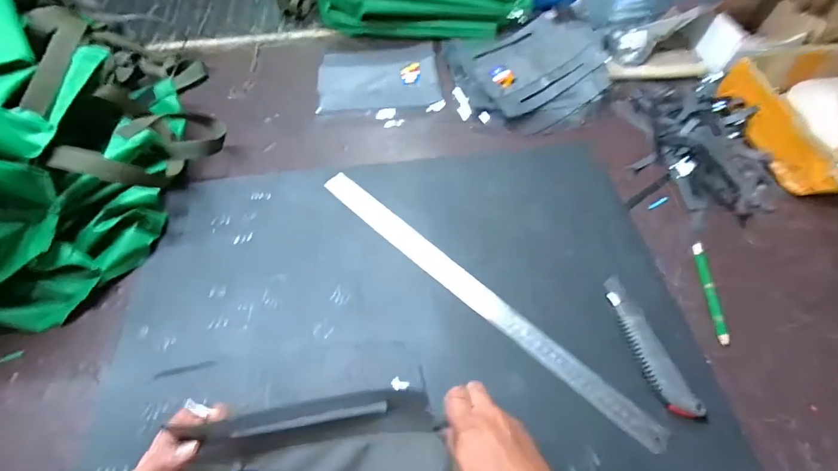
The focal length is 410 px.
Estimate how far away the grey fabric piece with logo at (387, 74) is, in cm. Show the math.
Edge pixels: (317, 82), (438, 74)
Real span ≈ 23.1 cm
Span in the image = √((438 − 317)² + (82 − 74)²) = 121 px
Distance from the camera = focal length × real span / span in the image = 410 × 23.1 / 121 = 78.3 cm
